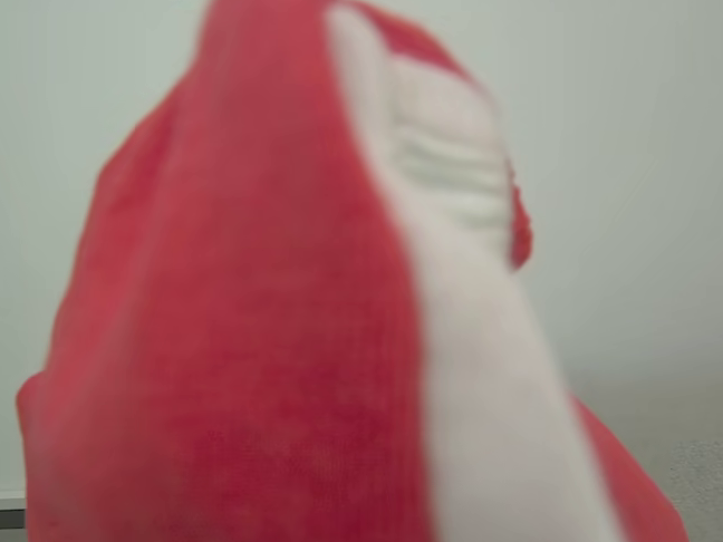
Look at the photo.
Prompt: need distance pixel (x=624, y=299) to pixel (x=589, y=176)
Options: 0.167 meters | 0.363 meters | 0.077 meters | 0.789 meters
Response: 0.167 meters

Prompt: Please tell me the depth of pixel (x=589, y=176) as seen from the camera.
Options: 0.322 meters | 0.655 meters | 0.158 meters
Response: 0.655 meters

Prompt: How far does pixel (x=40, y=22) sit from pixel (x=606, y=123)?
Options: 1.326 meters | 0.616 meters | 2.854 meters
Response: 0.616 meters

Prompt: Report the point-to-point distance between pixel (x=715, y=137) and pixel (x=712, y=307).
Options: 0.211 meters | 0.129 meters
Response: 0.211 meters

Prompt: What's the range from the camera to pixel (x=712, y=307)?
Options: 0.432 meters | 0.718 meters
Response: 0.718 meters

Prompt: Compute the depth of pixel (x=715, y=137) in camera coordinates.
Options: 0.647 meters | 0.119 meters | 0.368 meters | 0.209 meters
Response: 0.647 meters

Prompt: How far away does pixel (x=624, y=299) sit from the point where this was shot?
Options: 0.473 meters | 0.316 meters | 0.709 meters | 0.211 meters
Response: 0.709 meters

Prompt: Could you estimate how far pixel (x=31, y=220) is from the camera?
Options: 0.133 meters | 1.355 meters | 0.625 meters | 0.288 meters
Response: 0.625 meters

